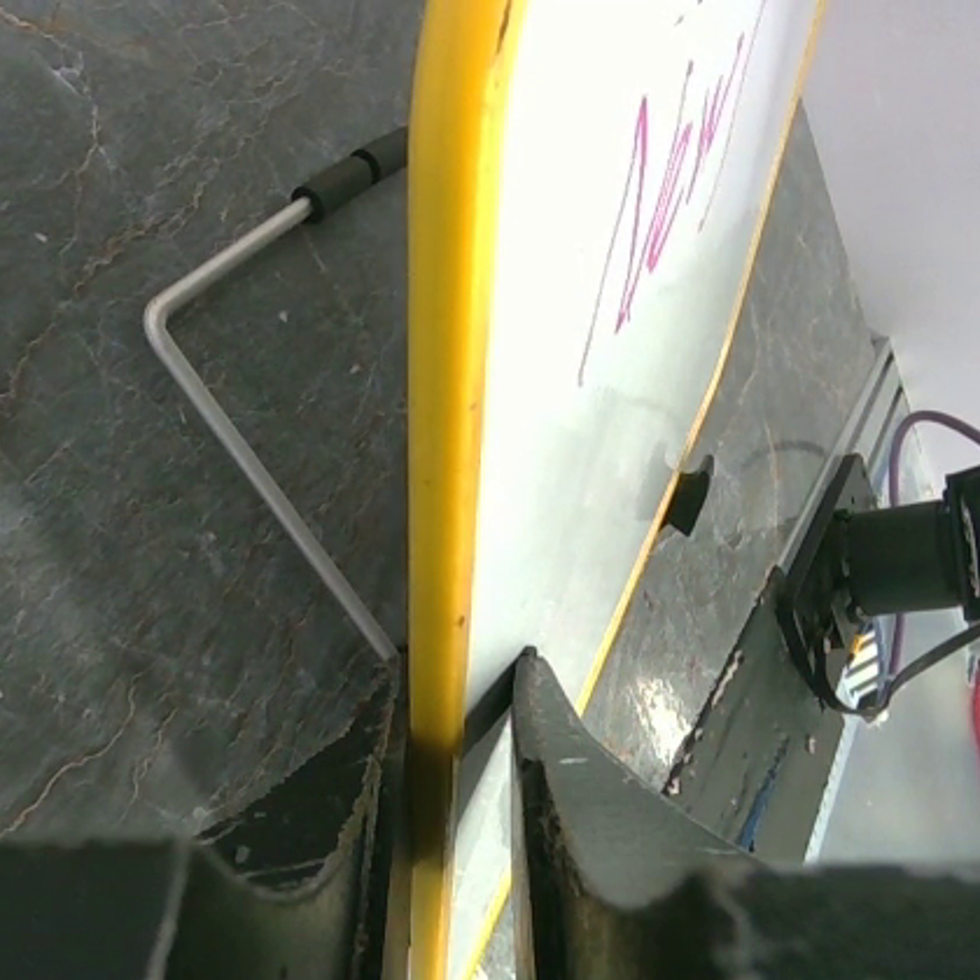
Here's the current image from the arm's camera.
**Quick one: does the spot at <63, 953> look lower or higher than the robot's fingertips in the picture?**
lower

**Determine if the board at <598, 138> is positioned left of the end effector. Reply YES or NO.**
NO

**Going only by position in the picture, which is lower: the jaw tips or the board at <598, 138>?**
the jaw tips

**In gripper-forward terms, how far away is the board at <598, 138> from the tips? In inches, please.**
0.6 in

